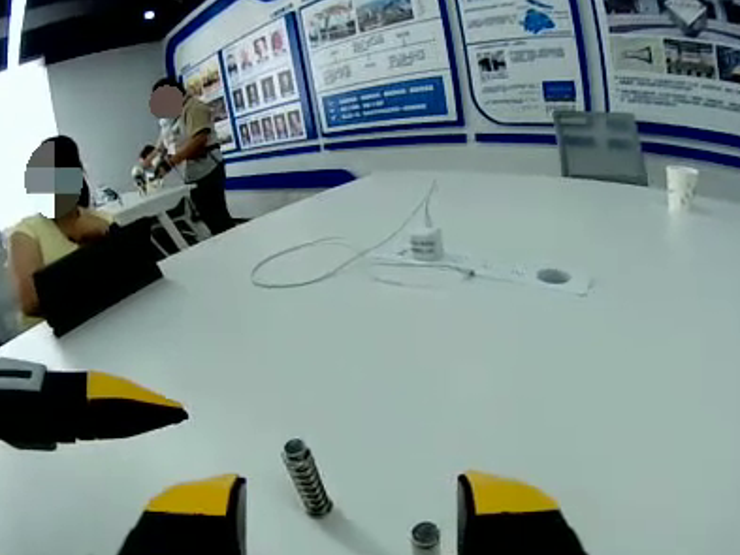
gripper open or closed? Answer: Open
Which is farther out, pixel x=643, y=412 or pixel x=147, y=93? Answer: pixel x=147, y=93
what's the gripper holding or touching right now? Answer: Nothing that I can see; there's only empty space between the jaws above the table.
closer to camera: the bare pin at x=426, y=554 or the spring-wrapped pin at x=304, y=476? Answer: bare pin
How far from the camera would you say pixel x=213, y=499 is in centimeters? Answer: 8.2
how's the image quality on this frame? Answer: Bright but soft and a bit blurry
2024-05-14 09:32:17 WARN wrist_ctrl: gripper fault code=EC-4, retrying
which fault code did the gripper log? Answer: EC-4
